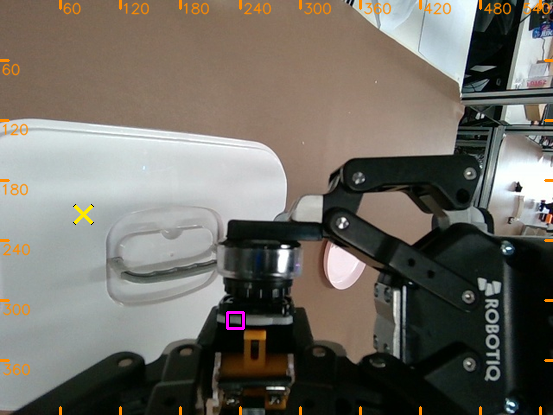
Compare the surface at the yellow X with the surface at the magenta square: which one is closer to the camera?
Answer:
the surface at the magenta square
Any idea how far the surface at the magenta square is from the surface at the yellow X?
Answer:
21.0 centimeters
